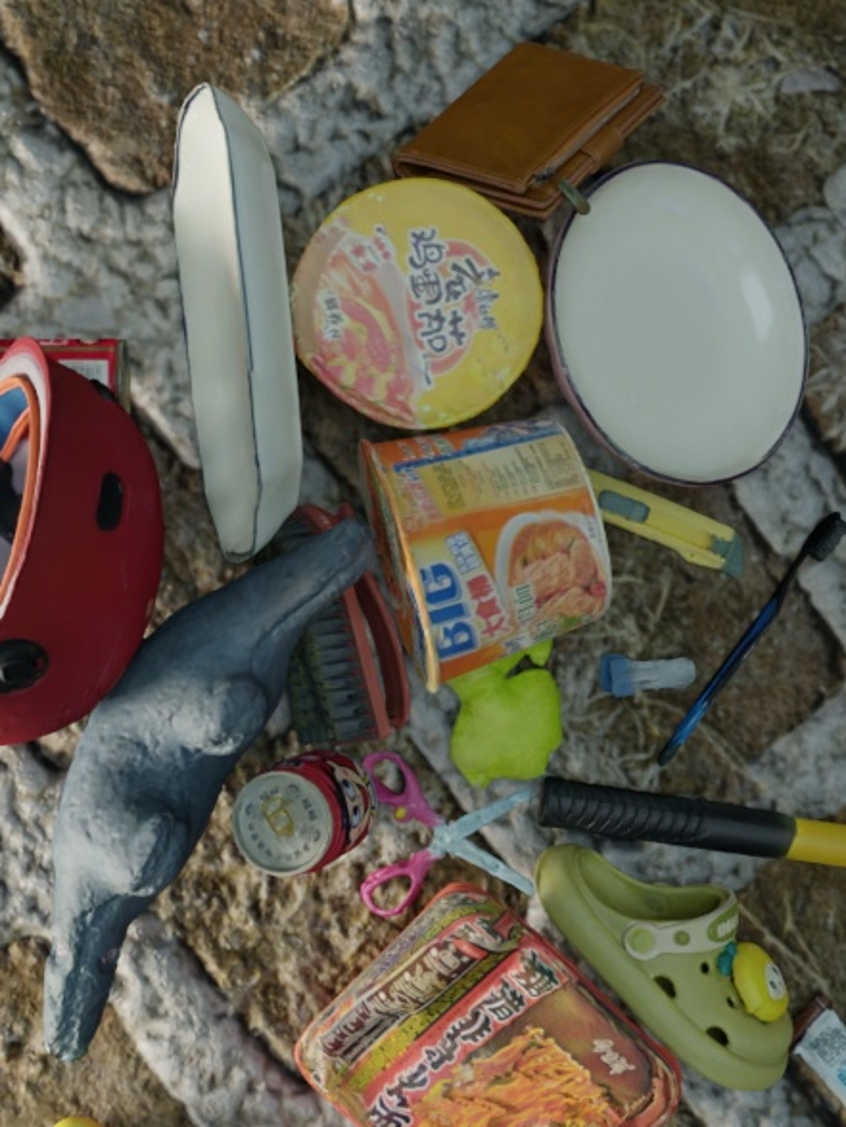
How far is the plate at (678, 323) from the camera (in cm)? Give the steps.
Edges: (676, 162), (676, 484)
Actual span ≈ 18.8 cm
Span in the image = 484 − 162 = 322 px
Focal length ≈ 1760 px
Depth = focal length × actual span ÷ span in the image = 1760 × 18.8 ÷ 322 = 102.8 cm
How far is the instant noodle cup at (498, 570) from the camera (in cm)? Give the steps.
Edges: (362, 441), (438, 688)
Actual span ≈ 14.8 cm
Span in the image = √((438 − 362)² + (688 − 441)²) = 258 px
Depth = focal length × actual span ÷ span in the image = 1760 × 14.8 ÷ 258 = 101.0 cm
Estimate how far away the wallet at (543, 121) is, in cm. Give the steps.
Edges: (395, 168), (661, 94)
Actual span ≈ 15.8 cm
Span in the image = √((661 − 395)² + (168 − 94)²) = 276 px
Depth = focal length × actual span ÷ span in the image = 1760 × 15.8 ÷ 276 = 100.8 cm
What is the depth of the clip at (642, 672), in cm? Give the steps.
Edges: (599, 675), (696, 680)
Actual span ≈ 5.9 cm
Span in the image = √((696 − 599)² + (680 − 675)²) = 97 px
Depth = focal length × actual span ÷ span in the image = 1760 × 5.9 ÷ 97 = 107.1 cm
